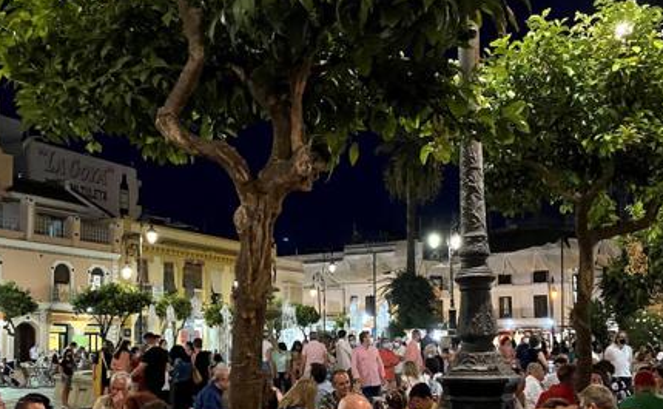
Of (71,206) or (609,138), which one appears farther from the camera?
(71,206)

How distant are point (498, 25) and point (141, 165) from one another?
68703 millimetres

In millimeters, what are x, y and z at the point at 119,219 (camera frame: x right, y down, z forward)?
(-12304, 911, 47312)

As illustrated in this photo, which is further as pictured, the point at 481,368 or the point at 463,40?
the point at 481,368

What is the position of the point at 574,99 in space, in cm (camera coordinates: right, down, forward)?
(260, -112, 854)

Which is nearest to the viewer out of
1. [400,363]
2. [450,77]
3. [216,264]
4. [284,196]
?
[284,196]

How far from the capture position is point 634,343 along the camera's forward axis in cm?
2566

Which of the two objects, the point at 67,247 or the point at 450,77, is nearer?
the point at 450,77

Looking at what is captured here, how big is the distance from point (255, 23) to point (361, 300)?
6000 cm

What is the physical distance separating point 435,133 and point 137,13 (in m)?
2.02

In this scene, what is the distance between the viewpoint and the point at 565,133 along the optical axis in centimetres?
873

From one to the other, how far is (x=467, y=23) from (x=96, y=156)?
51398mm

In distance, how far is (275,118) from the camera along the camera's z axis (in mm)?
4350

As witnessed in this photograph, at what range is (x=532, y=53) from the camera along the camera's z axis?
348 inches

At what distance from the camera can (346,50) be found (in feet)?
14.9

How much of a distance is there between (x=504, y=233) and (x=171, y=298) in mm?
28966

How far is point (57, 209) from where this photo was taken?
4351cm

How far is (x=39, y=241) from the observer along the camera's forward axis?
41785 mm

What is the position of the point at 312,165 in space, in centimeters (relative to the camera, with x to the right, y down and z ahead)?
(-10, -20, 418)

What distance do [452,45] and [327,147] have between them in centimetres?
120

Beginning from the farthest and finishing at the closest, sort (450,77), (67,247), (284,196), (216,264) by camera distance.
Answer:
(216,264) > (67,247) > (450,77) > (284,196)

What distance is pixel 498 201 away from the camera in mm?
10559

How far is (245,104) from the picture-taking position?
522cm
